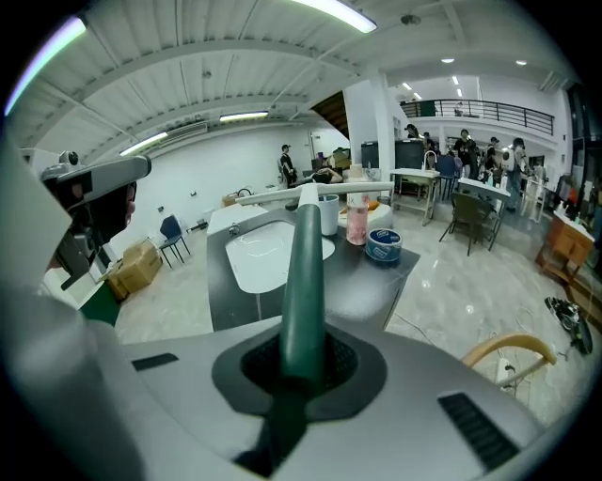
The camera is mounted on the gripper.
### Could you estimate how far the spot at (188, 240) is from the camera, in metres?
3.135 metres

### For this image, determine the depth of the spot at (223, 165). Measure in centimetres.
367.7 centimetres

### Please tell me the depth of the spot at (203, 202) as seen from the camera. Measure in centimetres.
373.7 centimetres

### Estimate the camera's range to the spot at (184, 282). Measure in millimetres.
1646 millimetres

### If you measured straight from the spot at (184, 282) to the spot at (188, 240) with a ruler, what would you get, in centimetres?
207.7 centimetres

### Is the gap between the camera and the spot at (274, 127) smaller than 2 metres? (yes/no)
No

